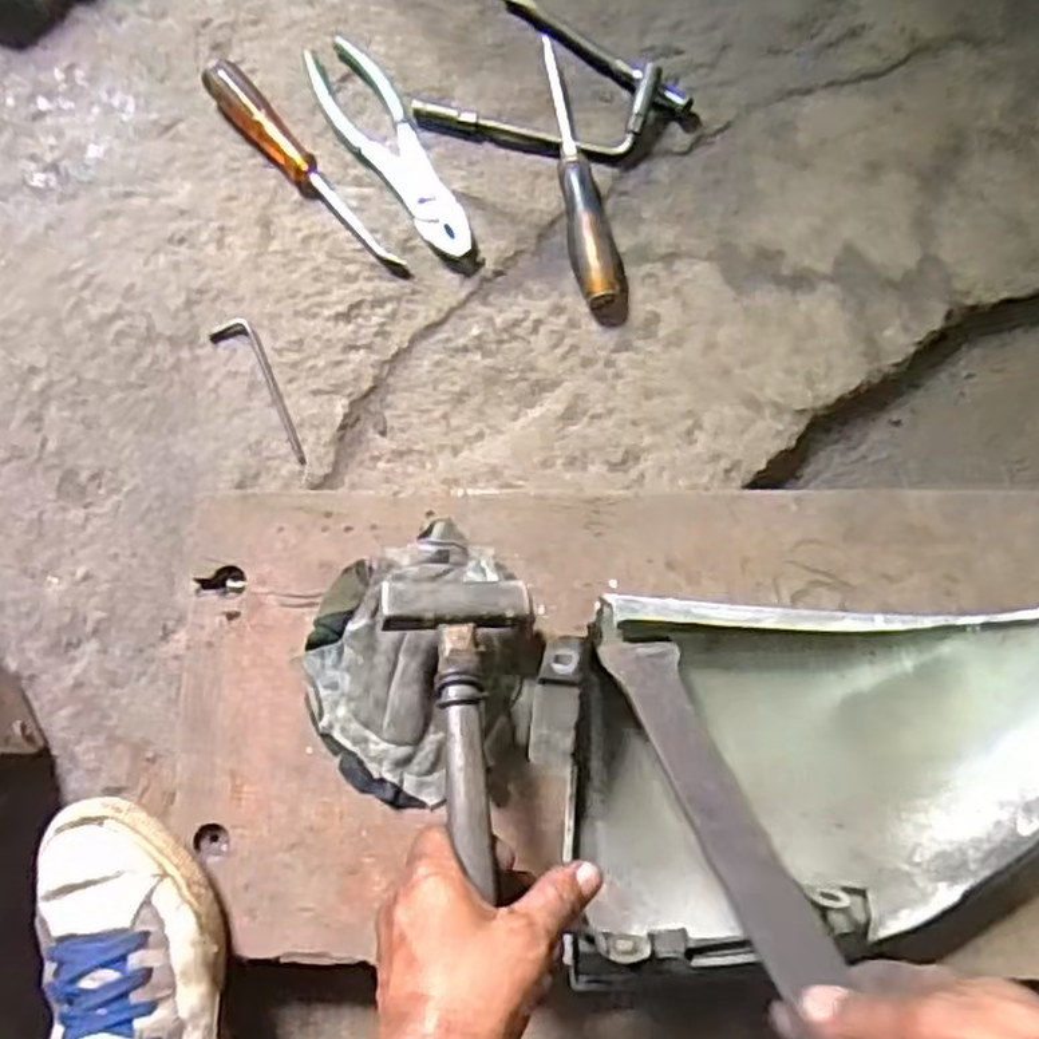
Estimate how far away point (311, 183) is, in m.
0.650
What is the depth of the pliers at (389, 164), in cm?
67.3
